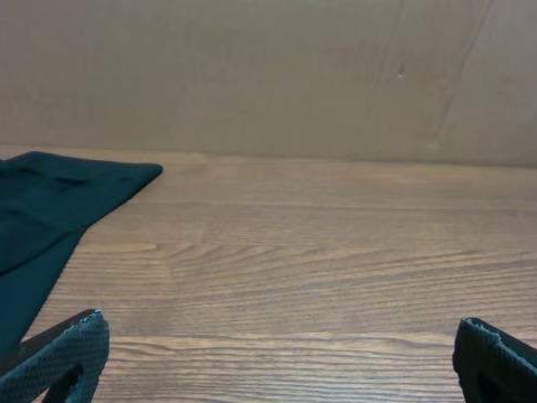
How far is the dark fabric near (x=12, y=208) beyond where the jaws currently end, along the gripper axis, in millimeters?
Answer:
approximately 282mm
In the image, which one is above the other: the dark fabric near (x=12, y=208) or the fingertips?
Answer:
the dark fabric near (x=12, y=208)
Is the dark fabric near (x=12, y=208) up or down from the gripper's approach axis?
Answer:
down
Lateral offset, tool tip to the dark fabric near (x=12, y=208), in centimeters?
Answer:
30.0cm left
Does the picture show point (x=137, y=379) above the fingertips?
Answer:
no
